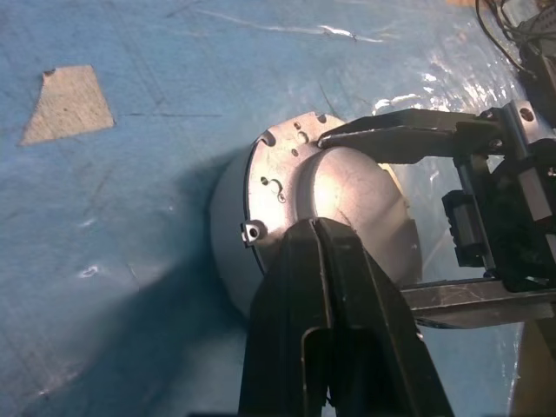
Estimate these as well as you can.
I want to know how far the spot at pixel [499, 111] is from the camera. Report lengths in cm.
Roughly 14.1 cm from the viewpoint.
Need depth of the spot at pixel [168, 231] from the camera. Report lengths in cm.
Its depth is about 12.0 cm.
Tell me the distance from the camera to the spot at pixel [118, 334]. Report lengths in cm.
About 10.1 cm from the camera.
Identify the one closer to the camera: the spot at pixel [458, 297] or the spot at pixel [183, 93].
the spot at pixel [458, 297]
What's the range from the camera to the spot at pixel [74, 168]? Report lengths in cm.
About 10.8 cm from the camera.
